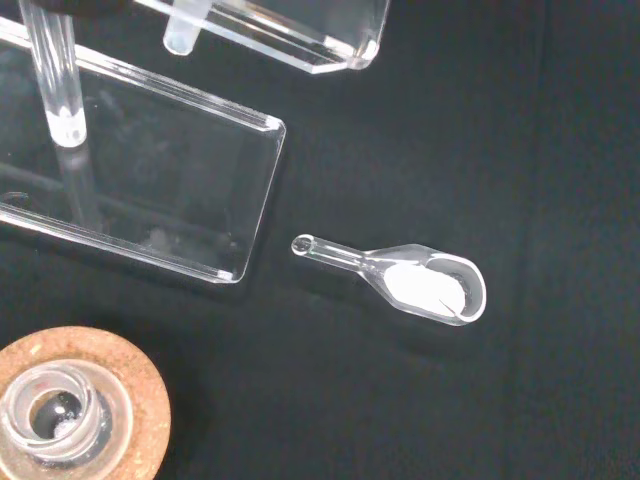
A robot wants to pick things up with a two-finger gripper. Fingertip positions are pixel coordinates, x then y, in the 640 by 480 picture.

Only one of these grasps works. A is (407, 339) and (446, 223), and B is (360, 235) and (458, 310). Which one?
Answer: A

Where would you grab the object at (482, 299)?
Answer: [[409, 315], [430, 238]]

